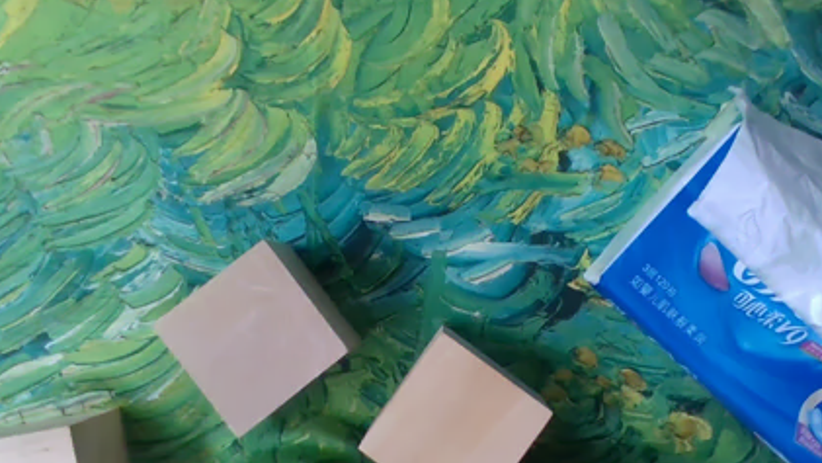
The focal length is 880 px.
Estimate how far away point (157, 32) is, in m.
0.42
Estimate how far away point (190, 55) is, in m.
0.42
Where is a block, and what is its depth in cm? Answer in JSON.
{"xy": [461, 420], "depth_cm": 36.9}
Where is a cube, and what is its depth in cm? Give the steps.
Location: (256, 333)
Endpoints: (213, 277), (300, 390)
Size in the image = √((300 - 213)² + (390 - 277)²) = 143 px
Actual size ≈ 5.9 cm
Depth = focal length × actual size / size in the image = 880 × 5.9 / 143 = 36.3 cm
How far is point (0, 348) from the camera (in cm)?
41.9
